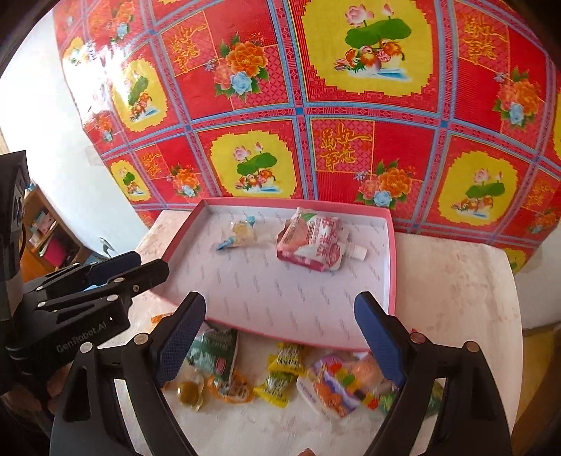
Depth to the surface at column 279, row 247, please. Around 24.3 cm.
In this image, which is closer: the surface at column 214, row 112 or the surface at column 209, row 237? The surface at column 214, row 112.
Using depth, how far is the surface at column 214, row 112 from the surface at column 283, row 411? Around 32.5 cm.
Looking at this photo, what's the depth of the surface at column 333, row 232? Around 24.7 cm.
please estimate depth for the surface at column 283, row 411 Around 15.0 cm.
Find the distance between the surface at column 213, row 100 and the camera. Around 20.2 cm.
